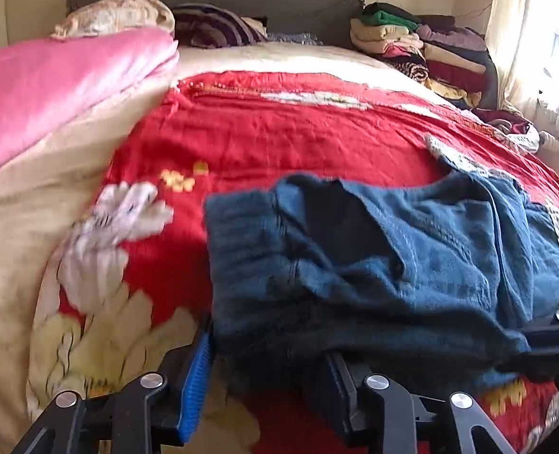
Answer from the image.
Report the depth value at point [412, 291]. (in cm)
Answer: It's roughly 10.0 cm from the lens.
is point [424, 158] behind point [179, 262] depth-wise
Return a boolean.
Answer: true
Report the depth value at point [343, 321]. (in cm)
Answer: About 9.4 cm from the camera.
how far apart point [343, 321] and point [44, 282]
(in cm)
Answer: Roughly 18.8 cm.
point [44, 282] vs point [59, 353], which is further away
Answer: My answer is point [44, 282].
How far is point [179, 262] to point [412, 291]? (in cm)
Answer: ~13.2 cm
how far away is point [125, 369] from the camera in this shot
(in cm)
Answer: Around 12.1 cm.
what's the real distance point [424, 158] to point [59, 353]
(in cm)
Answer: Estimated: 43.7 cm.
